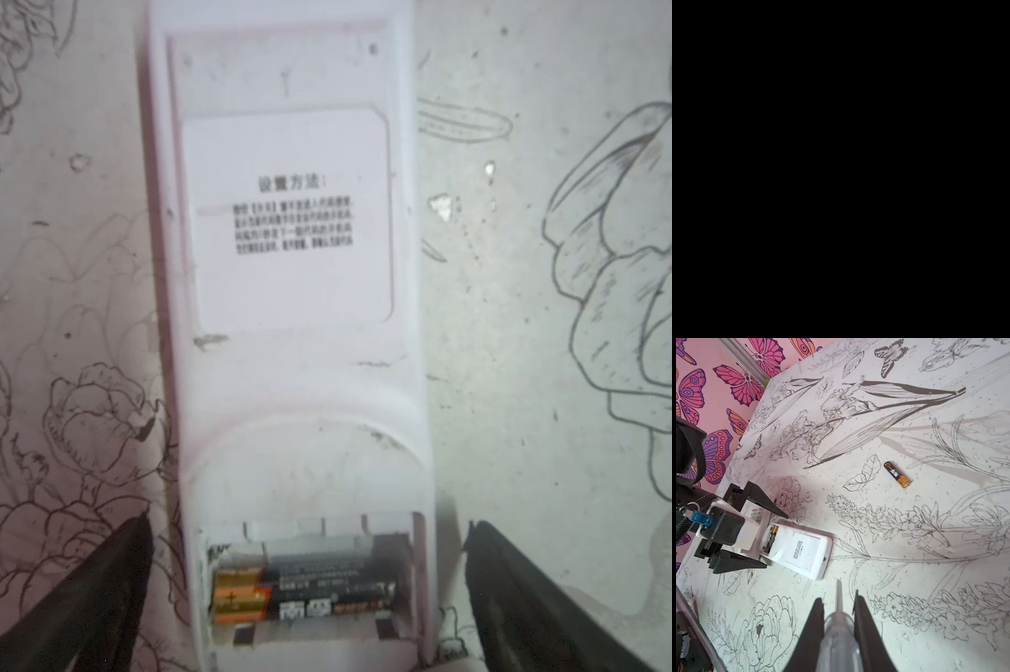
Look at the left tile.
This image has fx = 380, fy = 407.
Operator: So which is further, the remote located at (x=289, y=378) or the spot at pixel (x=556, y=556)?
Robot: the spot at pixel (x=556, y=556)
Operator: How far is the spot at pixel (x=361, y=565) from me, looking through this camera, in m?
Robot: 0.096 meters
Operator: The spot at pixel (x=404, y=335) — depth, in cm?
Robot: 8.4 centimeters
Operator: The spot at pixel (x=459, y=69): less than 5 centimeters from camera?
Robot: no
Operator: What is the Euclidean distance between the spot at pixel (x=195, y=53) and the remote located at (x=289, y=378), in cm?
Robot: 6.5 centimeters
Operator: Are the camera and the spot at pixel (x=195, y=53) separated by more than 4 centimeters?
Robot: yes
